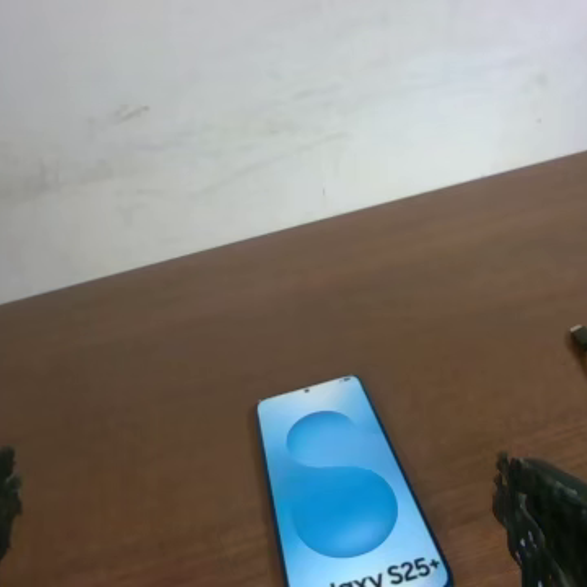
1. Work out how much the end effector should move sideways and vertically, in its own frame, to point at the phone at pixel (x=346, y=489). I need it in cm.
4.4 cm to the right, 15.5 cm down.
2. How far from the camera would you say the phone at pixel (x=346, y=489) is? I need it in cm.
Roughly 29.4 cm.
